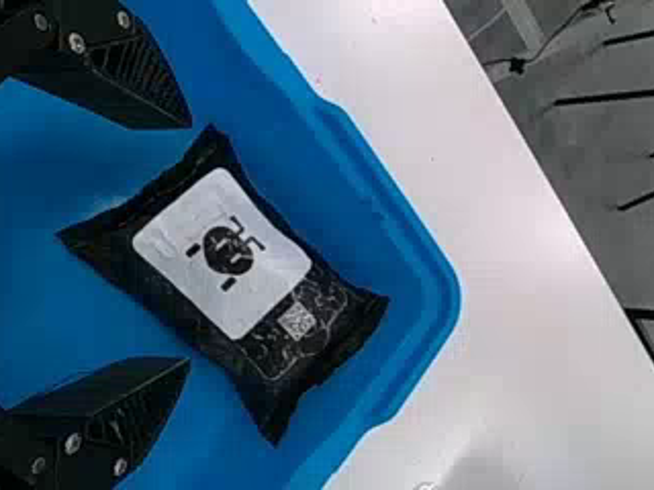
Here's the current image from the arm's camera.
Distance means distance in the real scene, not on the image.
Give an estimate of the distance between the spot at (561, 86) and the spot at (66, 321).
185cm.

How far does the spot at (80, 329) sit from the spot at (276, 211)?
11cm.

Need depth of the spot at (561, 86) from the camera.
162cm.

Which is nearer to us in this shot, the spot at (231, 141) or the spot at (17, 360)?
The spot at (17, 360).

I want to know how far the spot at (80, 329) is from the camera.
20cm.

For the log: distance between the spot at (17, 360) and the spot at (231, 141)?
14cm.

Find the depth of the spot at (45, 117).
20cm.

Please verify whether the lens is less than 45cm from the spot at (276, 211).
Yes.

